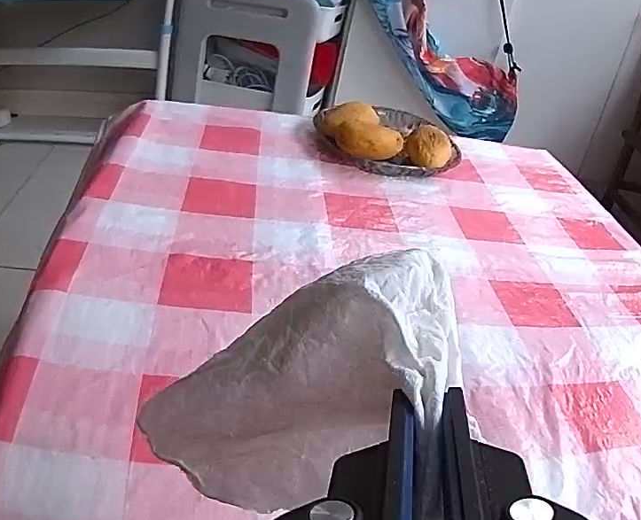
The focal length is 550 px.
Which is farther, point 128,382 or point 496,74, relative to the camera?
point 496,74

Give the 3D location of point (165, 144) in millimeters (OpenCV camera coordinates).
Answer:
(-143, -103, 476)

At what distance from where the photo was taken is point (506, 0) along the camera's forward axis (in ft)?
4.013

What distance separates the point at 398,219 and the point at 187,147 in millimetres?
201

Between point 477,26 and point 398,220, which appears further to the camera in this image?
point 477,26

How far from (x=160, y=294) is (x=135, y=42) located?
4.275ft

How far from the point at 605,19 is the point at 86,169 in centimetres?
140.3

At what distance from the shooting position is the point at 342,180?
1.569 ft

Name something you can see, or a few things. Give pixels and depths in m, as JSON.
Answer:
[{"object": "glossy plastic checked tablecloth", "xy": [332, 225], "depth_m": 0.412}]

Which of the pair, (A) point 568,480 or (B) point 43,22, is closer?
(A) point 568,480

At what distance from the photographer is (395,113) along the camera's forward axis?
58.8 cm

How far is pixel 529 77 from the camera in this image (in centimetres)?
135.7

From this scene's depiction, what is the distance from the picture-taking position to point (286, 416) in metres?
0.127

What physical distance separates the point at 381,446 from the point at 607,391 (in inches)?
10.22

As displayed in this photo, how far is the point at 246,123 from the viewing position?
21.29 inches

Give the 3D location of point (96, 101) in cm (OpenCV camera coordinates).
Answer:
(-68.8, -46.7, 150.2)

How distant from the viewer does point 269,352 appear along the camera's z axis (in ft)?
0.430

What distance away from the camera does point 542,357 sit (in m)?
0.317
